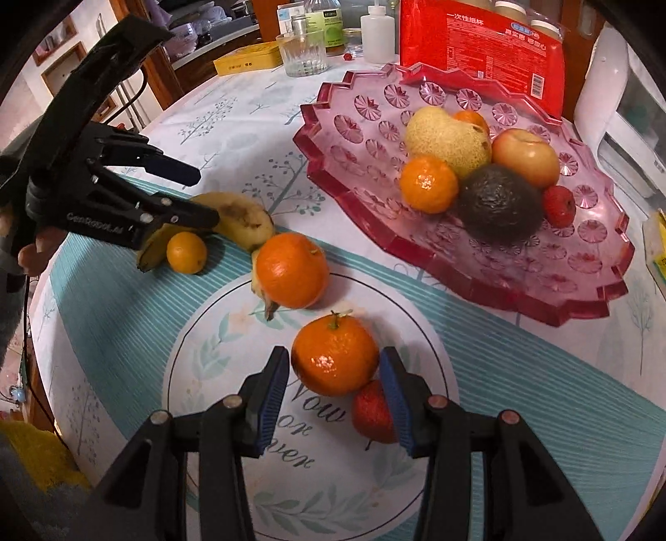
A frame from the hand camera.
How far does the camera sit from pixel column 128, row 400?
14.7 cm

Tell me how much more distant pixel column 139, row 334 is than pixel column 485, row 193.
3.7 cm

Find the distance between pixel column 525, row 415 and the camera.
11.8 cm

Looking at this photo, what's the depth of pixel column 433, row 179?
14.1 cm

Measure how far pixel column 481, row 399 and pixel column 373, row 304 are from each other.
9.5 cm

